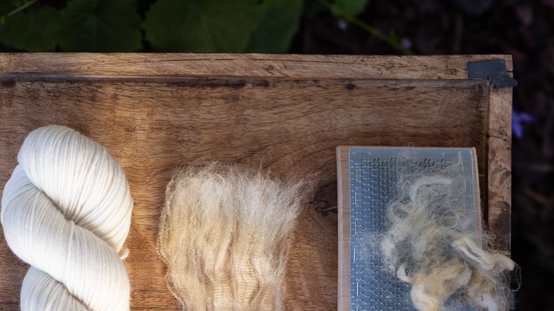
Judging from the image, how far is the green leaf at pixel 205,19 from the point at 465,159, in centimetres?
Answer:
approx. 17.9 cm
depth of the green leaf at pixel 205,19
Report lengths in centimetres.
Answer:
approx. 59.2 cm
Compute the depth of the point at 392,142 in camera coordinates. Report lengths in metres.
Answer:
approx. 0.570 m
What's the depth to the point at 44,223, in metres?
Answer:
approx. 0.519 m
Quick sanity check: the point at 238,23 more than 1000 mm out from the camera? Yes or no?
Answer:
no
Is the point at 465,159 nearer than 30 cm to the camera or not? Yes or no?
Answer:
no
